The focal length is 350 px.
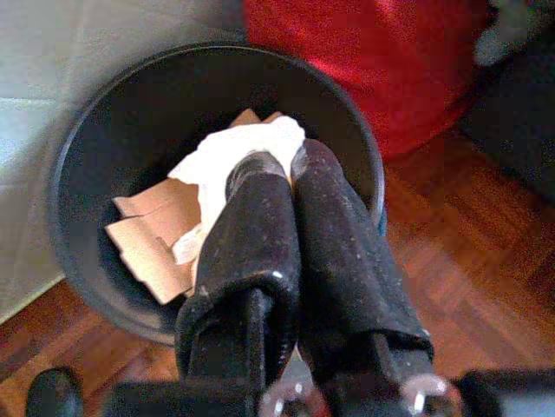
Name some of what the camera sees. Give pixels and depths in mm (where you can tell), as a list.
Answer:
- crumpled white tissue [247, 148]
- black bin [77, 165]: 337 mm

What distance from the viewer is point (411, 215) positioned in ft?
2.095

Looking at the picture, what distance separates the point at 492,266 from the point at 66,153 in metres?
0.654

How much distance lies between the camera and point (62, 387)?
0.531 metres

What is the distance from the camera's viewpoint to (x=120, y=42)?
340 millimetres

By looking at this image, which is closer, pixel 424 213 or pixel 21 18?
pixel 21 18

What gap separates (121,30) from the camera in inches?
13.05

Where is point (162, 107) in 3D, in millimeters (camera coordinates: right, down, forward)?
(-131, -111, 400)

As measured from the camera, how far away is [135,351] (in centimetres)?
56.6

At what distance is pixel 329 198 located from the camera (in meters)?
0.065

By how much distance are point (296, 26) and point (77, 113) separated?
0.729 feet

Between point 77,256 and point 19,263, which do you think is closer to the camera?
point 77,256

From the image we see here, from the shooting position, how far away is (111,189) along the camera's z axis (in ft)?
1.295

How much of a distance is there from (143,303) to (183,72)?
0.244 metres

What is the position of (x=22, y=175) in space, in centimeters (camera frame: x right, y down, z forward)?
(-26.9, -3.1, 37.0)

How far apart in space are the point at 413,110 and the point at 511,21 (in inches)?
6.88

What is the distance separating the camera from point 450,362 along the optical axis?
0.556m

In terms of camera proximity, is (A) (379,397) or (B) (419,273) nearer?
(A) (379,397)
